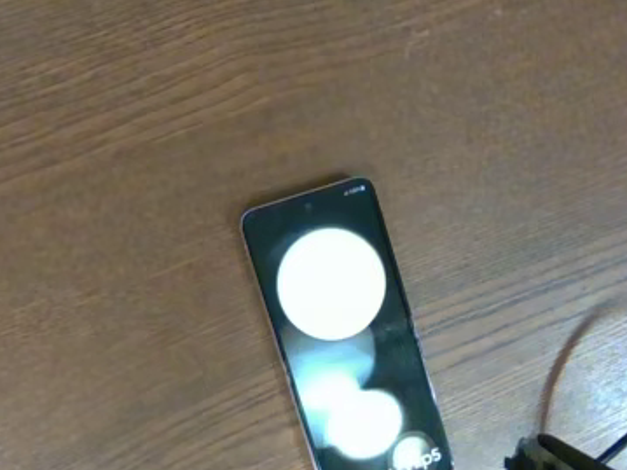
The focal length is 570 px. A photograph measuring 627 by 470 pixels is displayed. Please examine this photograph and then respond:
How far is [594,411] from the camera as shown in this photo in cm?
33.0

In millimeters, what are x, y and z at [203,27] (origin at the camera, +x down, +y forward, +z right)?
(-104, 284, -56)

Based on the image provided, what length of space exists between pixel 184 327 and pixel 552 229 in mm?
208

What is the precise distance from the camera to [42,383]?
25.8 centimetres

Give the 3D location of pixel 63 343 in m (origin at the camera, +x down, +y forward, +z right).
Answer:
(0.052, 0.261, -0.121)

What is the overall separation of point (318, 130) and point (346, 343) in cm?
11.0

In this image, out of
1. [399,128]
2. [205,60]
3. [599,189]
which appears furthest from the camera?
[599,189]

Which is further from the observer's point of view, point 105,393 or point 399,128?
point 399,128

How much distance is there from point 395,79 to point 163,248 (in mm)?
150

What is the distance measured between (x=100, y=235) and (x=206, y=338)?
73mm

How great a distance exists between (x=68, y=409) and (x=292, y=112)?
184mm

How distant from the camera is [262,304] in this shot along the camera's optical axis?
0.936ft

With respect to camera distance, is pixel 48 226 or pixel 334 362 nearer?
pixel 48 226

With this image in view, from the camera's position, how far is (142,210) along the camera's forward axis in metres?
0.273

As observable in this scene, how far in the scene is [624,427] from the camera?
1.097 feet

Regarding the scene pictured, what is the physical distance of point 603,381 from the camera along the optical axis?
0.332 meters

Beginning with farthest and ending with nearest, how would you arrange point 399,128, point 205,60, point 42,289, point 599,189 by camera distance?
1. point 599,189
2. point 399,128
3. point 205,60
4. point 42,289

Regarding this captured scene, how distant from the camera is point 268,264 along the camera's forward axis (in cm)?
28.0

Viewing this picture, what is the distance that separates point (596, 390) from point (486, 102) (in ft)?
0.567

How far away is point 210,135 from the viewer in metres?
0.282

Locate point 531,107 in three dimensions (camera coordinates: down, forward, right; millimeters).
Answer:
(-70, 327, 119)

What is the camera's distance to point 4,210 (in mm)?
257
